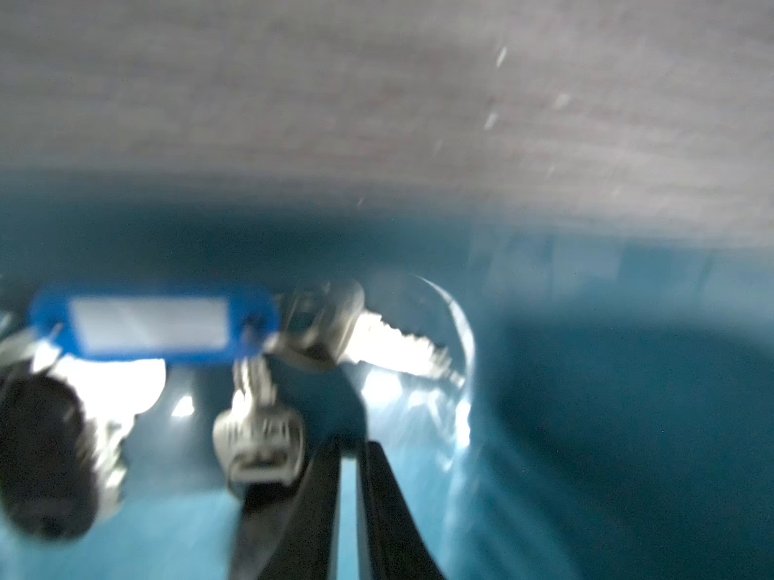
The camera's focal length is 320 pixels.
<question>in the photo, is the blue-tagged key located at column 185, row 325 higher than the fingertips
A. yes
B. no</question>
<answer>A</answer>
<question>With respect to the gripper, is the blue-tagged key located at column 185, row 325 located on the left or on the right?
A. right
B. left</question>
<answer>B</answer>
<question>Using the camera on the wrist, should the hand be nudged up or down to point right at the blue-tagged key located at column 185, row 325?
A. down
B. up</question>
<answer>B</answer>
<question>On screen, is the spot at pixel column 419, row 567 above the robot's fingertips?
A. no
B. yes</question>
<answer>A</answer>
